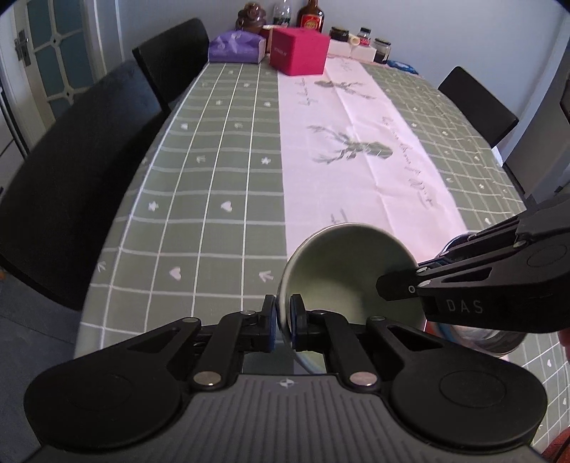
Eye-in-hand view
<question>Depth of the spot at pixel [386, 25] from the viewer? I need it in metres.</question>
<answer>0.724</answer>
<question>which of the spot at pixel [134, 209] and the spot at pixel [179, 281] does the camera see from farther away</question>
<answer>spot at pixel [134, 209]</answer>
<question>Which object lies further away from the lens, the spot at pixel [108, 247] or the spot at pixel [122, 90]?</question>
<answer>spot at pixel [122, 90]</answer>
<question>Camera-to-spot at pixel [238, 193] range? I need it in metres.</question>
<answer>0.341</answer>
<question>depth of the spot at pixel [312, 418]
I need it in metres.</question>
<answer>0.047</answer>
